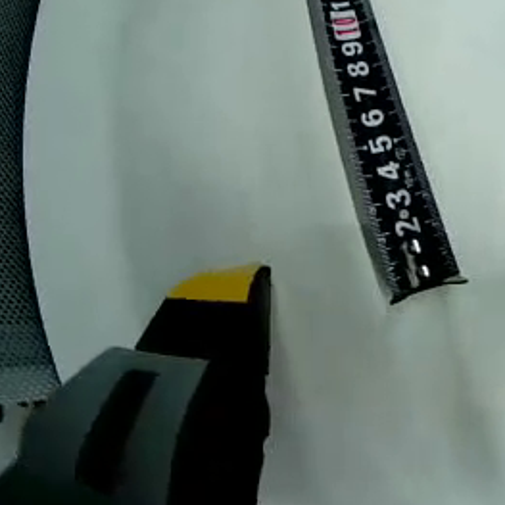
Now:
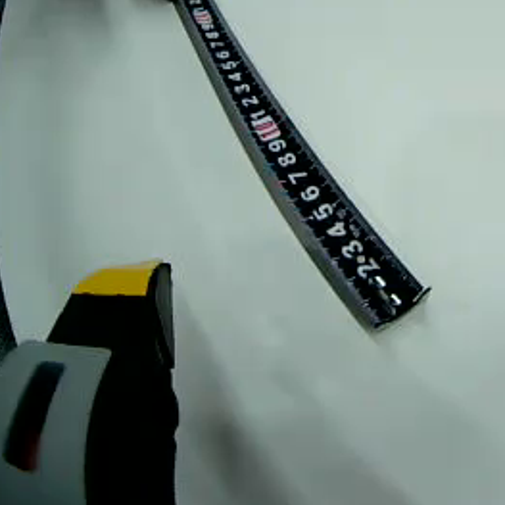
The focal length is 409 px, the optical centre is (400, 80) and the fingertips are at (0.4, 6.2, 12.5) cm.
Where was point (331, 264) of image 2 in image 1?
[369, 208]
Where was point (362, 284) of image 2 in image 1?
[395, 243]
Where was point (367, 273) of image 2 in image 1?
[405, 232]
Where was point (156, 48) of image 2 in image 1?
out of view
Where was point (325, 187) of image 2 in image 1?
[392, 116]
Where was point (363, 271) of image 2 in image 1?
[402, 228]
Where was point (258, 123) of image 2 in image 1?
[337, 16]
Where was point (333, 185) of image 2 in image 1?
[401, 116]
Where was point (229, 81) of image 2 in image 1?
out of view
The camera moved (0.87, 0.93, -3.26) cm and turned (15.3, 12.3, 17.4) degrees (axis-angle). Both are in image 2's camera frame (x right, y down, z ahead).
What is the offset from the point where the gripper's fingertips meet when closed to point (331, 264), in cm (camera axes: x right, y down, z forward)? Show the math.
Same point in image 1: (369, 208)
Lens distortion: too large to triangulate
Depth by eye ≈ 14.5 cm
Right of the camera ≈ -2.7 cm
Down from the camera ≈ 7.1 cm
Offset = (right, down, depth) - fingertips = (-2.7, 7.1, 14.5) - (0.4, 6.2, 12.5) = (-3.1, 0.9, 2.0) cm
Between the fingers? no
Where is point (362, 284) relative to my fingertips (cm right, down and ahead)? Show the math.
Same point in image 1: (395, 243)
Lens distortion: too large to triangulate
Depth by eye ≈ 13.8 cm
Right of the camera ≈ -1.4 cm
Down from the camera ≈ 7.6 cm
Offset = (right, down, depth) - fingertips = (-1.4, 7.6, 13.8) - (0.4, 6.2, 12.5) = (-1.8, 1.4, 1.3) cm
Between the fingers? maybe
